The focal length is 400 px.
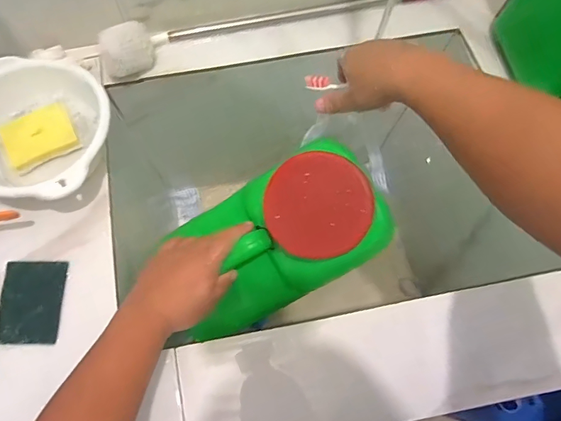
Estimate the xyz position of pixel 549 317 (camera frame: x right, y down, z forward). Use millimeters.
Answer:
(318, 128, 531)

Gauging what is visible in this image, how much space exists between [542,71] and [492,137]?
1.148ft

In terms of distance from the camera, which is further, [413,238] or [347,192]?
[413,238]

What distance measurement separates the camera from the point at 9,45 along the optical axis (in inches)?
22.04

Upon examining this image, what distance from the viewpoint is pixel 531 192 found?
330 mm

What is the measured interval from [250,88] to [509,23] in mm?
388

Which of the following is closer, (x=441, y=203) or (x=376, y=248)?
(x=376, y=248)

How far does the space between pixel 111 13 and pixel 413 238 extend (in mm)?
719

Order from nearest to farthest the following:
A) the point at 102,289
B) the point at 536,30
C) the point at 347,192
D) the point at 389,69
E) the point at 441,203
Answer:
1. the point at 389,69
2. the point at 347,192
3. the point at 102,289
4. the point at 536,30
5. the point at 441,203

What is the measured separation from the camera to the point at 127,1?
57.9 centimetres

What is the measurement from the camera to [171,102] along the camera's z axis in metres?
0.65

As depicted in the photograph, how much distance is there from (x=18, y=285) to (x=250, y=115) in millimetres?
427

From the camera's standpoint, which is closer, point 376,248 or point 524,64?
point 376,248

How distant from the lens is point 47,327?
0.48 metres

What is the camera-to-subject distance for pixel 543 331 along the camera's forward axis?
53.4 centimetres

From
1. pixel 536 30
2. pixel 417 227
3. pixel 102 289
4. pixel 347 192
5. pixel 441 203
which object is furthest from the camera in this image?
pixel 417 227

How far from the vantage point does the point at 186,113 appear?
665mm

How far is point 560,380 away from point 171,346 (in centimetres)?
45.7

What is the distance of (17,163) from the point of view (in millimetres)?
513

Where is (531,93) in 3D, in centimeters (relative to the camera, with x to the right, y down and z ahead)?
(18.5, -8.8, 32.6)

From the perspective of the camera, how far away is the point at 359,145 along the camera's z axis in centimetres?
85.7

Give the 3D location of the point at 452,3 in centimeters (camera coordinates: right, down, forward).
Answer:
(28.6, -35.2, 71.8)

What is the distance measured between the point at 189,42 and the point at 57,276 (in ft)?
1.35
